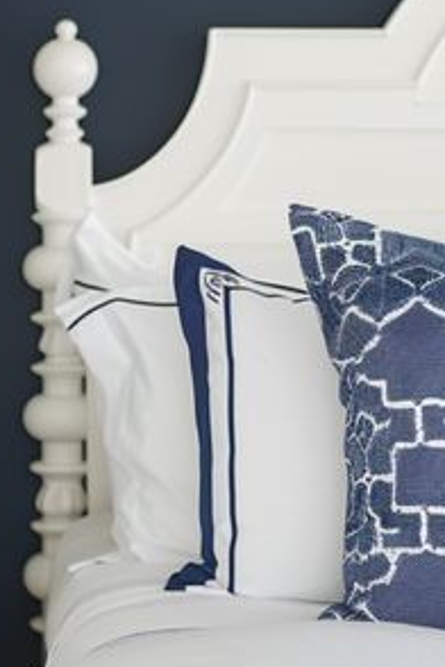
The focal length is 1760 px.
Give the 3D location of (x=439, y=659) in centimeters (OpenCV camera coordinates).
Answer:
(21, 31, 172)

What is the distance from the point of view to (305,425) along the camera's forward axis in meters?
2.17

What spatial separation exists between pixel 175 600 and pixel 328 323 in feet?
1.24

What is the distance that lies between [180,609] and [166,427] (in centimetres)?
35

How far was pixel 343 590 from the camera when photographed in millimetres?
2094

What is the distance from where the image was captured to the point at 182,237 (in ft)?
8.79

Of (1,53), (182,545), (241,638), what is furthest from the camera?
(1,53)

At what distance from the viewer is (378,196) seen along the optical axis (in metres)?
2.69

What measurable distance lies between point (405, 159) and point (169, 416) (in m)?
0.61

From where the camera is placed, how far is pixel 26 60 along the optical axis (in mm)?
2754

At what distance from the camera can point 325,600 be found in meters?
2.14

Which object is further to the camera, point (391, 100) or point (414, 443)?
point (391, 100)

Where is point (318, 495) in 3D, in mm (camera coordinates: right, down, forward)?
(116, 196, 2152)

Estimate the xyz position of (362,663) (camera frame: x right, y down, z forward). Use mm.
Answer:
(133, 316, 1716)

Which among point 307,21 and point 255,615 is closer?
point 255,615

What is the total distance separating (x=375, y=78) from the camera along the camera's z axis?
2.69 metres

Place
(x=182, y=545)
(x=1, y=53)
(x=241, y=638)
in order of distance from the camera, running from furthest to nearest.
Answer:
(x=1, y=53)
(x=182, y=545)
(x=241, y=638)

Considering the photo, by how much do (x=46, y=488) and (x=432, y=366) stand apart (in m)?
0.90

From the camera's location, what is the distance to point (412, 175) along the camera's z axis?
2.69m

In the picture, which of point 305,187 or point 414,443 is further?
point 305,187

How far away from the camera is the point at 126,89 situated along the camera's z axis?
277 cm

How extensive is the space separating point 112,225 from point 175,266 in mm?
379

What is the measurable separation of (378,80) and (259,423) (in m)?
0.73
